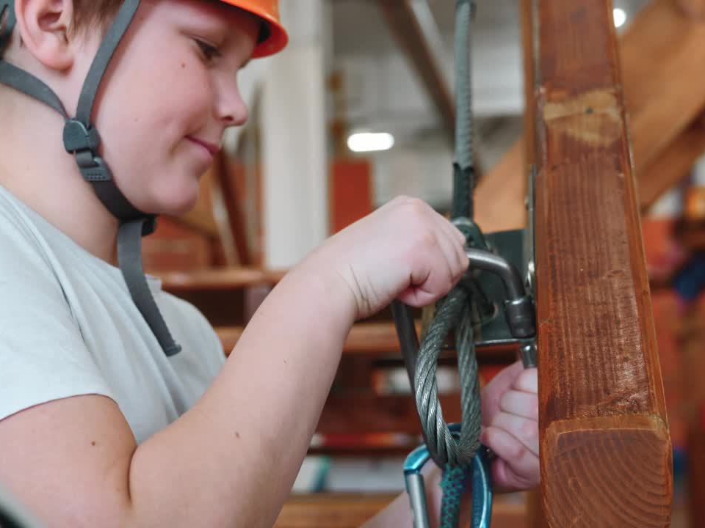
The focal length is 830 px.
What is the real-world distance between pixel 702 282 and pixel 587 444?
210 inches

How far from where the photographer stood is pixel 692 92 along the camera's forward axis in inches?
79.8

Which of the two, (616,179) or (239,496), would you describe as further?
(616,179)

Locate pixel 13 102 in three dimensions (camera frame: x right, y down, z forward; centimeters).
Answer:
(-41, -20, 100)

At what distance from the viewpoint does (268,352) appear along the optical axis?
2.48 feet

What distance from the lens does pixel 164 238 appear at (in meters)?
12.7

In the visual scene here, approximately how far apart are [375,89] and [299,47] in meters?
9.00

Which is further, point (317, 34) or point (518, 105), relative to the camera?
point (518, 105)

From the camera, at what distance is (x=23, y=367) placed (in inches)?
27.3

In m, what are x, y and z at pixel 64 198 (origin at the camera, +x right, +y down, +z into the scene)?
(-0.34, -0.08, 0.98)

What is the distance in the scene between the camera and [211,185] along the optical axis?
431cm

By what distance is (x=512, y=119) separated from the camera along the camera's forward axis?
14595 mm

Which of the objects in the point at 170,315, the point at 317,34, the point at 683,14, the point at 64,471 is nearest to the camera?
the point at 64,471

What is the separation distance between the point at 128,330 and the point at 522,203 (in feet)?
4.66

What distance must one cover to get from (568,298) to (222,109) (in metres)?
0.49

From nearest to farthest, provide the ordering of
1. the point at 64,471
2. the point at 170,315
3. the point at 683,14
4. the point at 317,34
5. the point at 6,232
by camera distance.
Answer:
the point at 64,471
the point at 6,232
the point at 170,315
the point at 683,14
the point at 317,34

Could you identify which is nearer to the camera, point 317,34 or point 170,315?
point 170,315

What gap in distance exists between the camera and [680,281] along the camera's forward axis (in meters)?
5.44

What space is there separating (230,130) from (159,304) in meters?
2.73

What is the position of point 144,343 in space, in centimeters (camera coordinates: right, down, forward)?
(-26, 10, 103)

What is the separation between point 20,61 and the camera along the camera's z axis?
100cm

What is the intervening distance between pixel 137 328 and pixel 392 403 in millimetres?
1477

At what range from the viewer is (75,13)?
950 mm
